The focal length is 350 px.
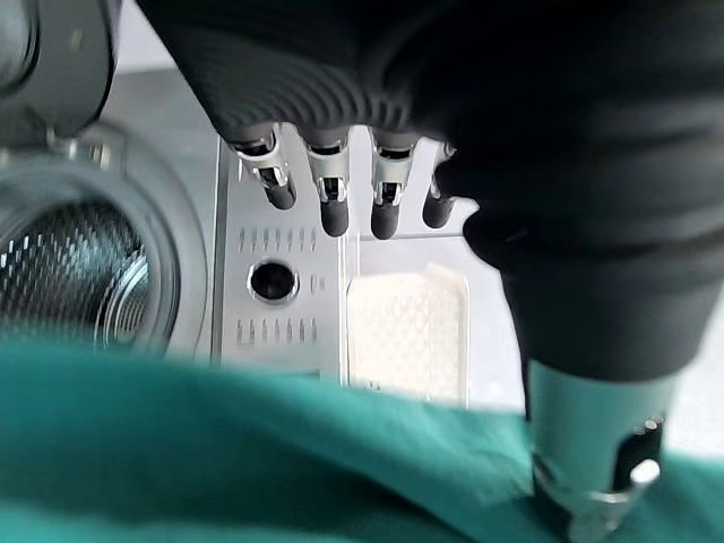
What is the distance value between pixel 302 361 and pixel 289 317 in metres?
0.05

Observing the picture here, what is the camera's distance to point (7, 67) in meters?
0.33

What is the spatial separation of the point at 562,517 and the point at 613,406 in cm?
4.8

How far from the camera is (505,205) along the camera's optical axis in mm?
70

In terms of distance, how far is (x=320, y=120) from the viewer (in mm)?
91

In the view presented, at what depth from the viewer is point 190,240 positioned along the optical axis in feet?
1.25

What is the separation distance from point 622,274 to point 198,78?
9.8 cm

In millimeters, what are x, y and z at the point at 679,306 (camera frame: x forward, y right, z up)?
(66, 57, -3)

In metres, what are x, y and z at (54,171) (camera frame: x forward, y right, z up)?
(0.397, -0.353, 0.136)

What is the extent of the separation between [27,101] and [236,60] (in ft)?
1.56

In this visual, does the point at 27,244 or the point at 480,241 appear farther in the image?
the point at 27,244

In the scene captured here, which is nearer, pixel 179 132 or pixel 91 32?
pixel 91 32

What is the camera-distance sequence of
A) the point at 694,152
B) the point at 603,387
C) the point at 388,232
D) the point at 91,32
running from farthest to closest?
the point at 91,32, the point at 388,232, the point at 603,387, the point at 694,152

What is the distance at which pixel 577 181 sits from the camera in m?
0.06

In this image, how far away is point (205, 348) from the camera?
36.6 cm

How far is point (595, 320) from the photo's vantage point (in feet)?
0.24

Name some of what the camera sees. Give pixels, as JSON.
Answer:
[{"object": "drum", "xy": [67, 284]}, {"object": "teal cloth", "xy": [226, 464]}]

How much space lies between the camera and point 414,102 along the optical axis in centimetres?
7.0
